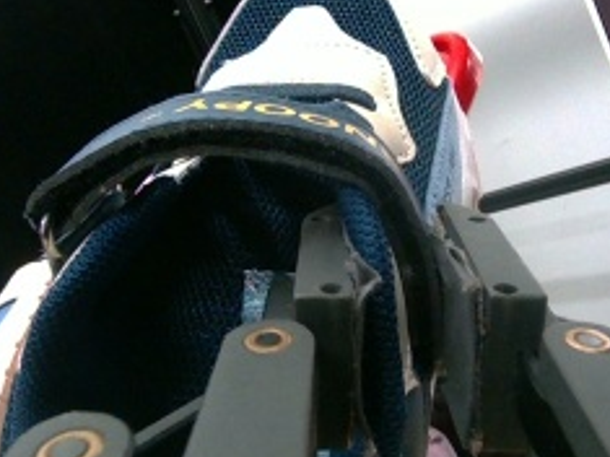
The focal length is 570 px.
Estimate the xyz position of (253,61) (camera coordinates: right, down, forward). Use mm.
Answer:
(-13, -44, 148)

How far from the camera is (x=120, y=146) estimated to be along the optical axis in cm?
8.8

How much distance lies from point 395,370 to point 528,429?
0.023 metres

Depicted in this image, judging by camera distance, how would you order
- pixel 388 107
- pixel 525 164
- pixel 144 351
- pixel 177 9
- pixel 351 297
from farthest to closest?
pixel 525 164, pixel 177 9, pixel 388 107, pixel 144 351, pixel 351 297

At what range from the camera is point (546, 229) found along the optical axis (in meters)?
1.705

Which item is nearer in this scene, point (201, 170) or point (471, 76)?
point (201, 170)

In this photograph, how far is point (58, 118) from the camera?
130.2 cm

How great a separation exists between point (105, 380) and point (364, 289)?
5.0 cm

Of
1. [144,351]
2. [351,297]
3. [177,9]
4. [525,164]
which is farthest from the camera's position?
[525,164]

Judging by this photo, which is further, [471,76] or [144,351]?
[471,76]

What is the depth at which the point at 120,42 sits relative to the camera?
1.419m

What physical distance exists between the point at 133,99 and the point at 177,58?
18.6cm

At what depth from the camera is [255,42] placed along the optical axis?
0.162 meters

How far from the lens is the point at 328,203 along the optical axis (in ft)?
0.371

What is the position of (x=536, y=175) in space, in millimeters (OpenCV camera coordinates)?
(701, -161, 1658)

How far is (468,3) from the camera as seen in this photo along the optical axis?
1.593 meters

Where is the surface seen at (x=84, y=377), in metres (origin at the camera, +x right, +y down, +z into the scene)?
(-0.037, 0.025, 0.099)

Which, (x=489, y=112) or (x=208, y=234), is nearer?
(x=208, y=234)

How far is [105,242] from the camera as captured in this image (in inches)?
3.80

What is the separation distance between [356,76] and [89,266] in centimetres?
7.8

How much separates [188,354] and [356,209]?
0.166ft

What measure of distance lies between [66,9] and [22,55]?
0.533ft

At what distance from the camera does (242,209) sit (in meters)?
0.123
